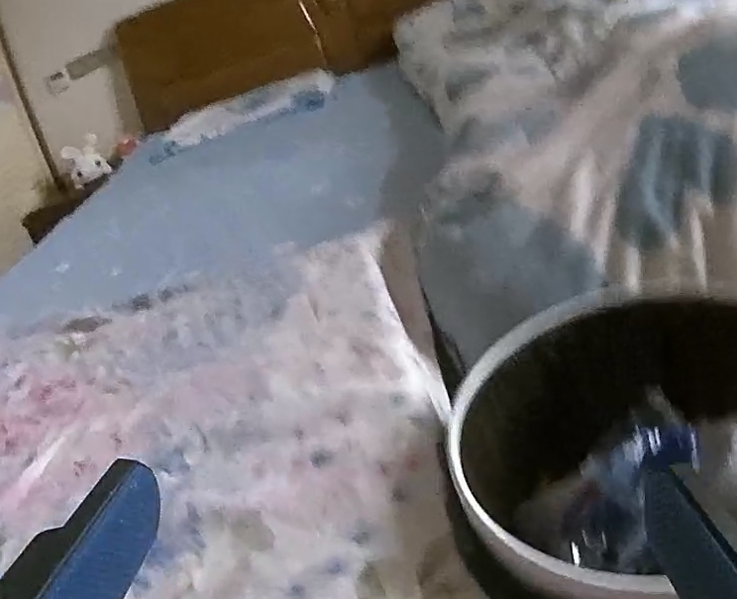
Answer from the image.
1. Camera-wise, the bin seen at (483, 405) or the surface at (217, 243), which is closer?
The bin seen at (483, 405) and the surface at (217, 243) differ in depth, and the closer of them is the bin seen at (483, 405).
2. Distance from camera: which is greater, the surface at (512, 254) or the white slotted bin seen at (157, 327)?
There isn't a white slotted bin in this view.
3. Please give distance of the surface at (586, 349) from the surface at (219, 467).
Measured point to point, the surface at (586, 349) and the surface at (219, 467) are 22.1 cm apart.
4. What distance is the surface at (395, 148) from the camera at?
By my estimate, the surface at (395, 148) is 116.3 cm from the camera.
